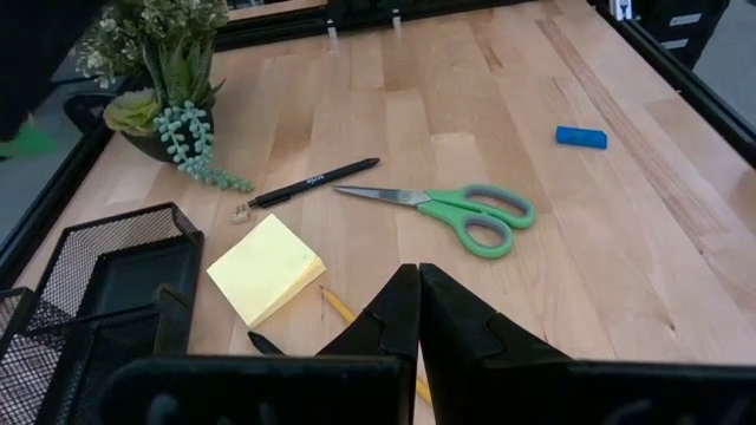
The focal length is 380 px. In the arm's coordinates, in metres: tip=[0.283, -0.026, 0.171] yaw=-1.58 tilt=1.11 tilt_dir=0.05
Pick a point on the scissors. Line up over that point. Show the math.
Scissors: at (450, 206)
Going straight down, the gripper lands: below the picture
Offset right in the picture ≈ 0.032 m
Offset up in the picture ≈ 0.187 m
Picture right, in the arm's axes = (cos(yaw), sin(yaw)) = (cos(-1.58), sin(-1.58)) = (-0.009, -1.000)
Picture up, in the arm's axes = (-sin(yaw), cos(yaw)) = (1.000, -0.009)
Move = offset right × picture right + offset up × picture up = 0.032 × (-0.009, -1.000) + 0.187 × (1.000, -0.009) = (0.187, -0.034) m
Target = tip + move = (0.283, -0.026) + (0.187, -0.034) = (0.470, -0.060) m
Length of the move = √(0.187² + (-0.034)²) = 0.190 m
Already lined up (within 0.02 m)? 0.190 ≥ 0.02, so no
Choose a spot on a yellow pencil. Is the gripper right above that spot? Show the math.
Yellow pencil: at (328, 295)
Going straight down, the gripper lands: below the picture
Offset right in the picture ≈ -0.077 m
Offset up in the picture ≈ 0.107 m
Picture right, in the arm's axes = (cos(yaw), sin(yaw)) = (cos(-1.58), sin(-1.58)) = (-0.009, -1.000)
Picture up, in the arm's axes = (-sin(yaw), cos(yaw)) = (1.000, -0.009)
Move = offset right × picture right + offset up × picture up = -0.077 × (-0.009, -1.000) + 0.107 × (1.000, -0.009) = (0.108, 0.076) m
Target = tip + move = (0.283, -0.026) + (0.108, 0.076) = (0.391, 0.050) m
Length of the move = √(0.108² + 0.076²) = 0.132 m
Lined up (within 0.02 m)? 0.132 ≥ 0.02, so no
